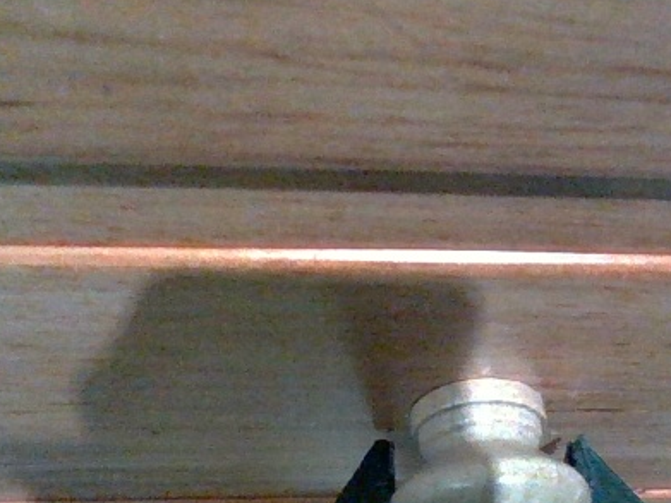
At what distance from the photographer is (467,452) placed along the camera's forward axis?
7.4 centimetres

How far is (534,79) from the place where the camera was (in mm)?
54

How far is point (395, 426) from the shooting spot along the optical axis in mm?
93

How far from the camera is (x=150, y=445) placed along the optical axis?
0.332 ft

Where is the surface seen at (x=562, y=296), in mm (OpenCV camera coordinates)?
(23, 5, 69)

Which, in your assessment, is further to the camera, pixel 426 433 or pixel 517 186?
pixel 426 433

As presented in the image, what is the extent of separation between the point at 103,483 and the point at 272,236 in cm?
7.5

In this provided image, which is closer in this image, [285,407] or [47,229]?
[47,229]

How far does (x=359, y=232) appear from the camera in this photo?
0.064 meters

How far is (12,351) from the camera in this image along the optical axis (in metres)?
0.078

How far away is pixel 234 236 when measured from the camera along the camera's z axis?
65mm

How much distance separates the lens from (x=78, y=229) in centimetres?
6.5

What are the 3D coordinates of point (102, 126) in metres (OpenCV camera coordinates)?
(-0.018, -0.010, 0.058)

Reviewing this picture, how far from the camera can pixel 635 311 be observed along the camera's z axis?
0.071 meters

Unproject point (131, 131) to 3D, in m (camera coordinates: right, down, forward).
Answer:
(-0.016, -0.009, 0.058)

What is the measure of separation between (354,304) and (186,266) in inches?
0.66

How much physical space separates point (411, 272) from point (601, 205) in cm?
1.9

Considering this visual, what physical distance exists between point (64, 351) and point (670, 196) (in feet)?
0.211
